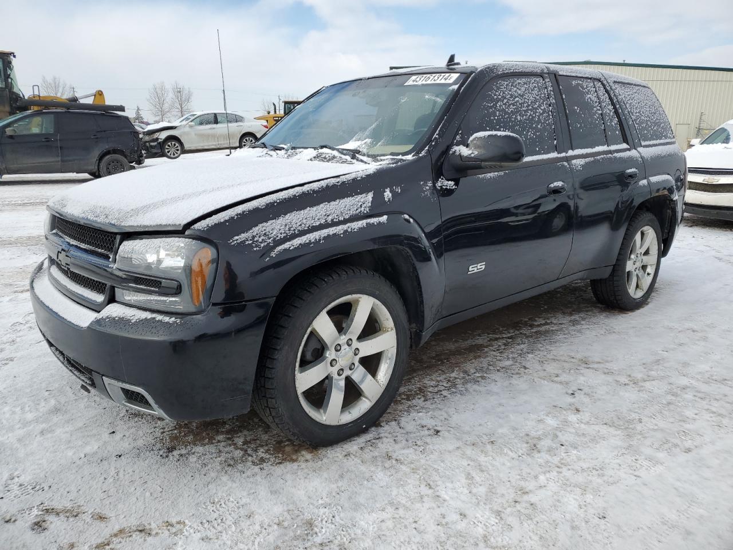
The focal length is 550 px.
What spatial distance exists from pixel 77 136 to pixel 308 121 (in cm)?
1111

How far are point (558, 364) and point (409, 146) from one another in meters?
1.62

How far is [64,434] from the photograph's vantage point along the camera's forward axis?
2.54 metres

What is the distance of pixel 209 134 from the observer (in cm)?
1897

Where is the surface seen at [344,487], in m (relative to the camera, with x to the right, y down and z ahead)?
(-0.09, 0.84, 2.18)

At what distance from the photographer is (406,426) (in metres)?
2.61

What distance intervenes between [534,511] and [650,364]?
67.6 inches

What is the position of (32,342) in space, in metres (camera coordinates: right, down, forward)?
(-2.16, 0.44, 3.55)

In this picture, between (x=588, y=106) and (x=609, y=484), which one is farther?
(x=588, y=106)

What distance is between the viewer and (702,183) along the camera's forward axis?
24.8ft

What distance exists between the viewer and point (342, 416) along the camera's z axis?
246 centimetres

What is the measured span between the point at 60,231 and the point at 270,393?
1.31 meters

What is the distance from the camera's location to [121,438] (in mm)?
2514

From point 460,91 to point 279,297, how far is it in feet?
5.02

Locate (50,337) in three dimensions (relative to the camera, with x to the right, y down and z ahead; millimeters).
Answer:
(-1380, 273, 2393)

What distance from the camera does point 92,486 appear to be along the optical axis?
2.19 meters

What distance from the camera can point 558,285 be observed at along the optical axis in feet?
11.7

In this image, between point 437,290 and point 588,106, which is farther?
point 588,106

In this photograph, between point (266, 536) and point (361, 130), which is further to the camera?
point (361, 130)

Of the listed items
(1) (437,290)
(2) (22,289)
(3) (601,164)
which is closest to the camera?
(1) (437,290)

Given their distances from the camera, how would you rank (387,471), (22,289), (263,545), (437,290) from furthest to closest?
1. (22,289)
2. (437,290)
3. (387,471)
4. (263,545)

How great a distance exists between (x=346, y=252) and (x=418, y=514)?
105 cm

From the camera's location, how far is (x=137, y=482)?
2.21 metres
